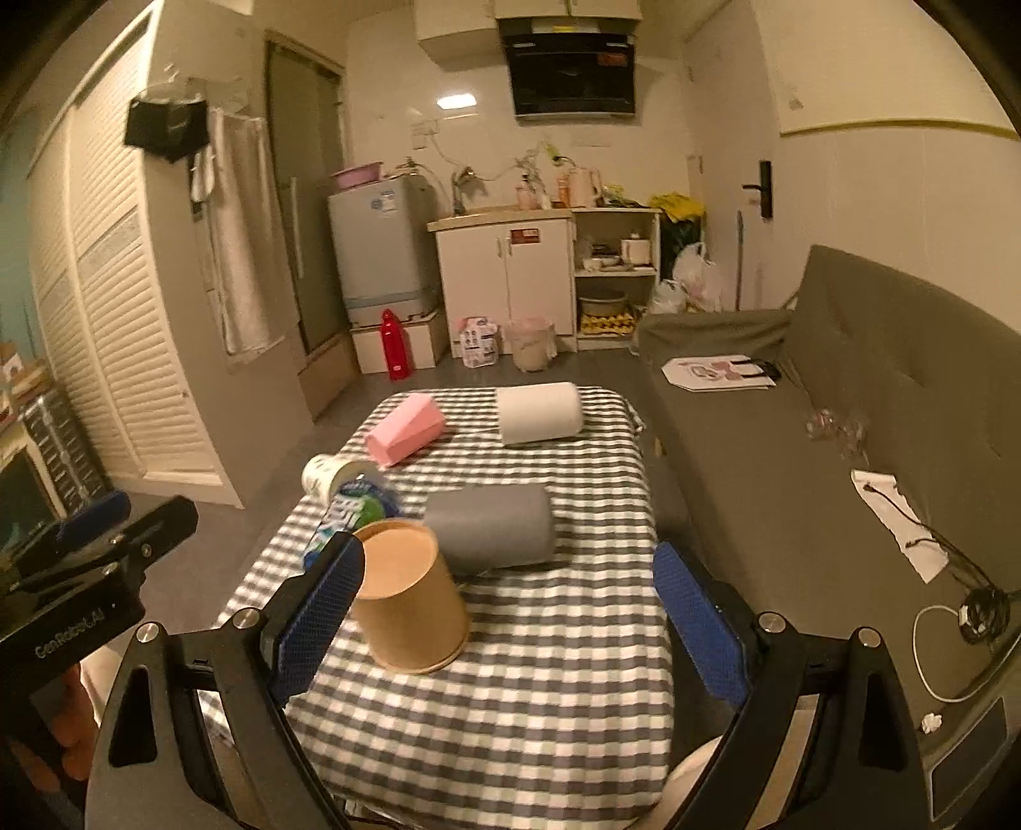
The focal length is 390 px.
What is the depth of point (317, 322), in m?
1.798
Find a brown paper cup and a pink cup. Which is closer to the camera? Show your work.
Brown paper cup: pixel (409, 612), depth: about 21.8 cm
Pink cup: pixel (416, 422), depth: about 47.9 cm
Comparison: 21.8 < 47.9
Closer to the camera: brown paper cup
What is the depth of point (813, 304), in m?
0.879
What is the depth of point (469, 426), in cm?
54.7
